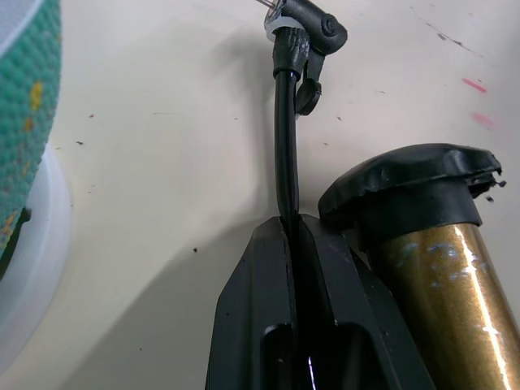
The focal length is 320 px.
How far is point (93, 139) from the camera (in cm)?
11.0
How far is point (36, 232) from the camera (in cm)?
8.4
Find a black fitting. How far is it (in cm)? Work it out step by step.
Pixel: (291, 42)
Endpoints: (273, 51), (308, 54)
Span in the image = √((308 - 273)² + (54 - 51)²) = 35 px
True span ≈ 1.2 cm
Distance = focal length · true span / span in the image = 320 · 1.2 / 35 = 11.0 cm
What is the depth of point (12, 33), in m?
0.050
